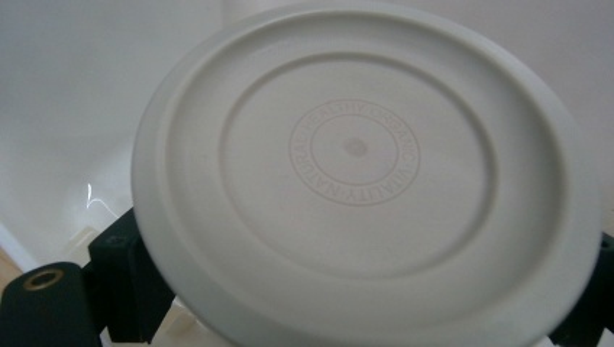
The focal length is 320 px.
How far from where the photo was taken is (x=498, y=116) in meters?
0.082

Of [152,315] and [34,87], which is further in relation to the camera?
[34,87]

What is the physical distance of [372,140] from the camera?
3.20 inches

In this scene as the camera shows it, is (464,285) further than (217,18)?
No

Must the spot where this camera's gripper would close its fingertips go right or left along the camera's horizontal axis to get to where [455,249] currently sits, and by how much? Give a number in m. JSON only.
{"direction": "right", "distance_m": 0.023}

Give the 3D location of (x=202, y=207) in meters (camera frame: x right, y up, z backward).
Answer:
(-0.022, -0.007, -0.066)

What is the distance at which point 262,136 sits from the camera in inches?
3.15

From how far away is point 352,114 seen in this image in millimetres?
84

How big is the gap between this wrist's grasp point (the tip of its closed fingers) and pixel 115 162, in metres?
0.112

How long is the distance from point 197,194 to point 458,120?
0.225 feet

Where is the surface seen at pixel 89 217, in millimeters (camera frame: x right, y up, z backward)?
(-98, -20, -141)

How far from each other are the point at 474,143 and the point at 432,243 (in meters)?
0.031

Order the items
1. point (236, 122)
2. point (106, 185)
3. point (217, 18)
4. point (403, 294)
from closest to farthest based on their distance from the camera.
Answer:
point (403, 294)
point (236, 122)
point (106, 185)
point (217, 18)

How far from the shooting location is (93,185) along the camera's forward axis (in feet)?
0.485

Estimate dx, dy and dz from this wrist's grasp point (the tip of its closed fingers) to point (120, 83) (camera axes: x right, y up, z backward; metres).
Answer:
(-0.094, 0.048, -0.031)

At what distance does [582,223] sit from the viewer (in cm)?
6.5

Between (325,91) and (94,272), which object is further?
(325,91)

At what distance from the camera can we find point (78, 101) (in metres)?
0.131

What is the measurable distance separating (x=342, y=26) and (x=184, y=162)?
0.060 metres

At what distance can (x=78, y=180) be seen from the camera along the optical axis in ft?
0.471

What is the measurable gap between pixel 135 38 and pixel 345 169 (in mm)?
122

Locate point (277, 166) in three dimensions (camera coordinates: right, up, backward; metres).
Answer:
(-0.007, 0.001, -0.077)

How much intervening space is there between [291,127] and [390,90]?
0.099 ft

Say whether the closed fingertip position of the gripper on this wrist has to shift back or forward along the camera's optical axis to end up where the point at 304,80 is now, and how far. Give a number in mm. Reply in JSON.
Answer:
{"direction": "back", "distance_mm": 24}

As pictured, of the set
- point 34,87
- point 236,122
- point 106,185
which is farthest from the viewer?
point 106,185

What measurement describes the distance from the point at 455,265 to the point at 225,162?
55 mm

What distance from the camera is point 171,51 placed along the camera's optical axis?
157mm
